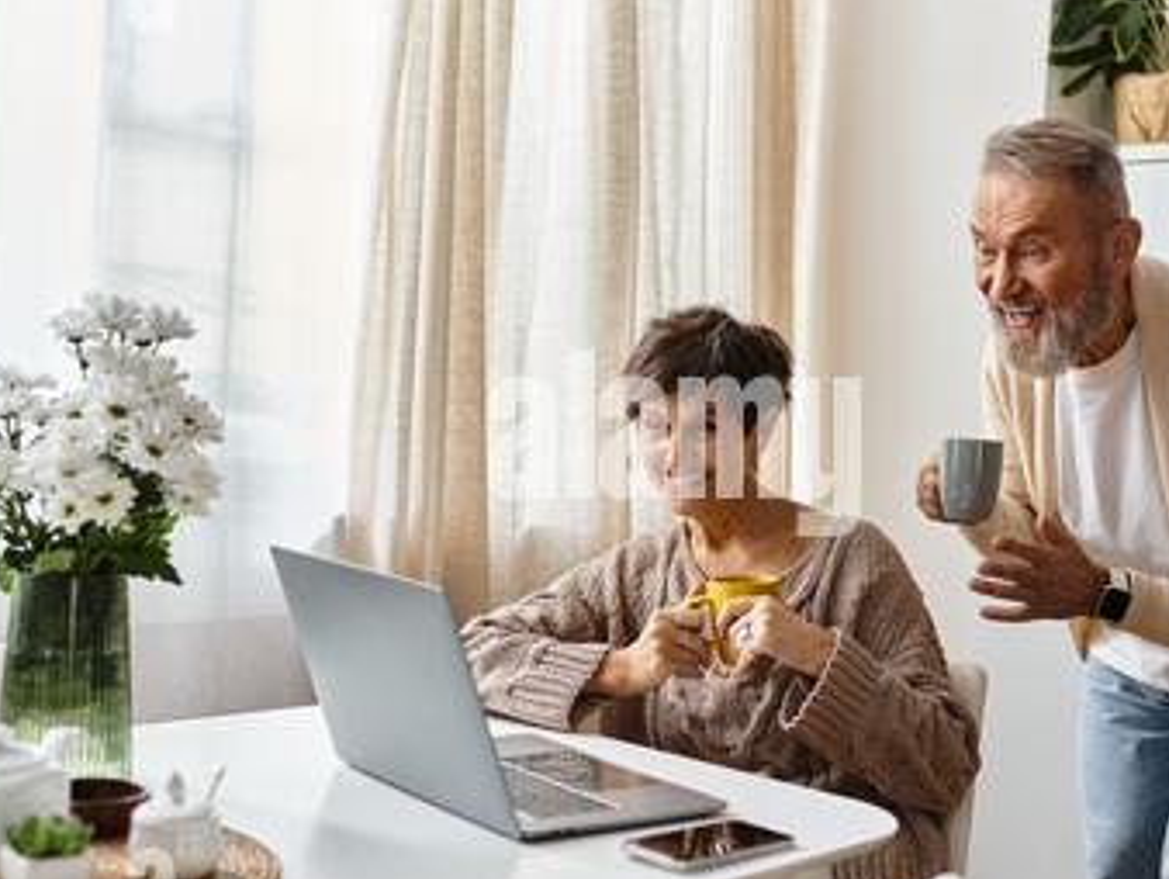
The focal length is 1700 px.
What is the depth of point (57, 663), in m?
1.46
